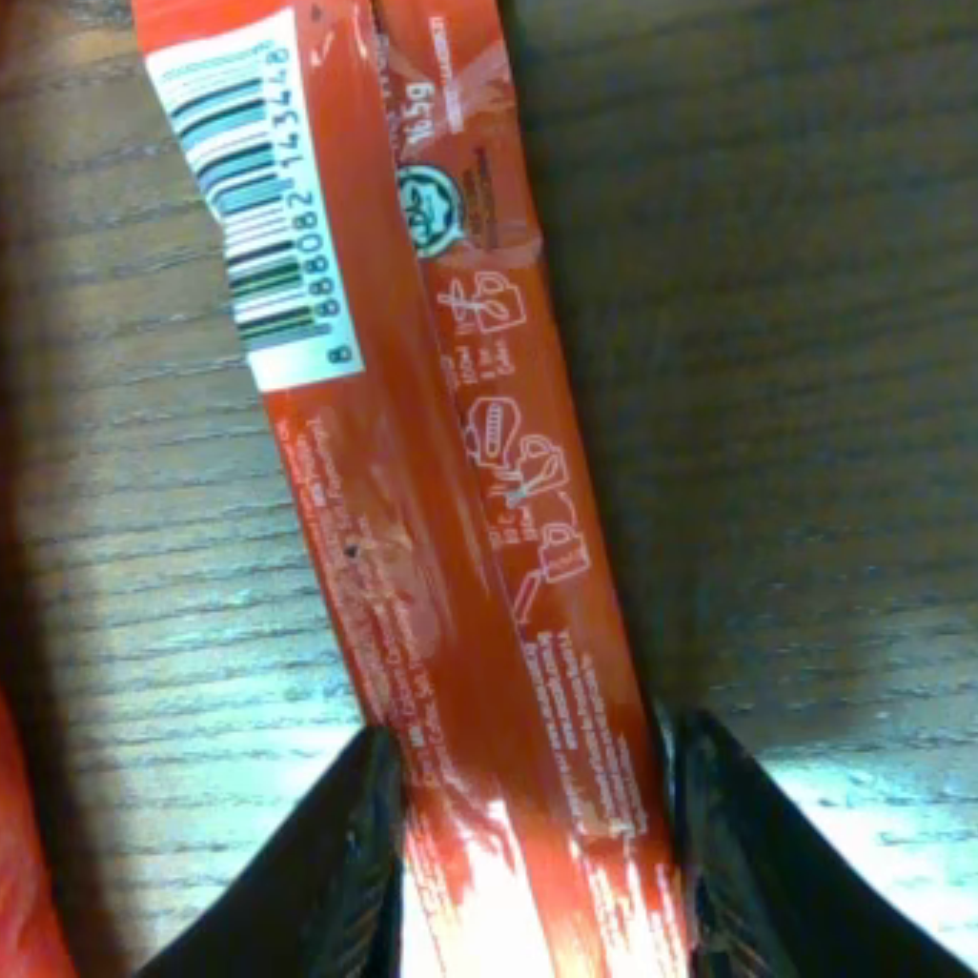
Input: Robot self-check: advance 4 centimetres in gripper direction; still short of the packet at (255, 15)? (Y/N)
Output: N
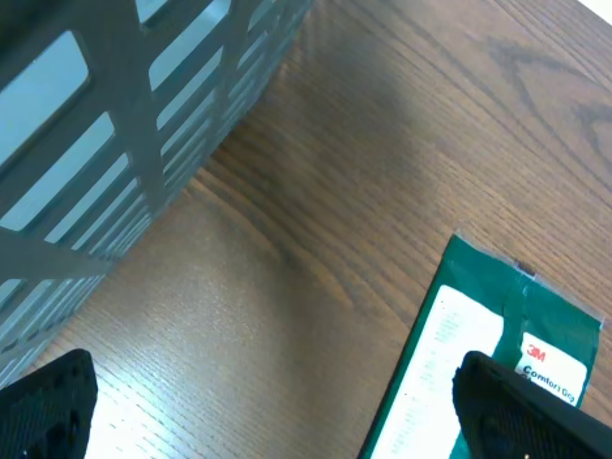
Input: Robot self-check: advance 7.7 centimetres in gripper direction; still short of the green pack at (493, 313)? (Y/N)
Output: Y
